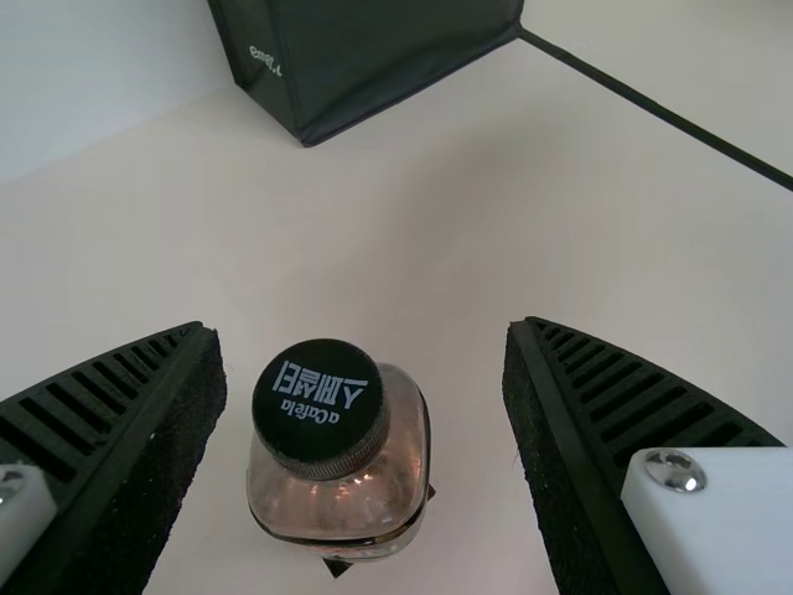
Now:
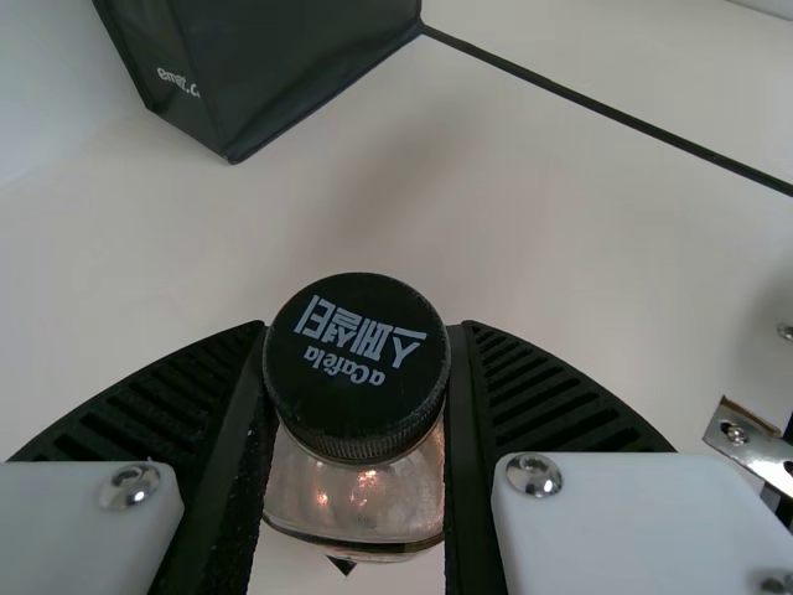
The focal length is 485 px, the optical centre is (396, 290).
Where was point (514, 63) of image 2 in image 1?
[613, 77]
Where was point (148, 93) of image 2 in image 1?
[239, 69]
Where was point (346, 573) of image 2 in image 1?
[338, 573]
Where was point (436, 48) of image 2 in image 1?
[531, 54]
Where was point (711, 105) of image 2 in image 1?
out of view
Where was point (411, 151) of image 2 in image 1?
[486, 156]
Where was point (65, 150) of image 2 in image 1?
[156, 116]
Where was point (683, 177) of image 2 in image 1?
[789, 221]
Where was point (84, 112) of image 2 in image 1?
[178, 81]
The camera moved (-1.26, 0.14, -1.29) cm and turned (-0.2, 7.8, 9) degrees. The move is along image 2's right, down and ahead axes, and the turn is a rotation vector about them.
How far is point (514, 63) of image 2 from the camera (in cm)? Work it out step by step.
Match in image 1: (613, 77)
Lens distortion: small
Corrected for the turn = (613, 77) rotated by (0.2, -7.8, -9) degrees = (505, 60)
Shift in x = 505 - 514 = -9 px, too small to triangulate
Depth by eye ≈ 52.9 cm
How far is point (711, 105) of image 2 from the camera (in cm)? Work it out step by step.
Match in image 1: out of view, so can't triangulate
Depth by eye ≈ 49.2 cm
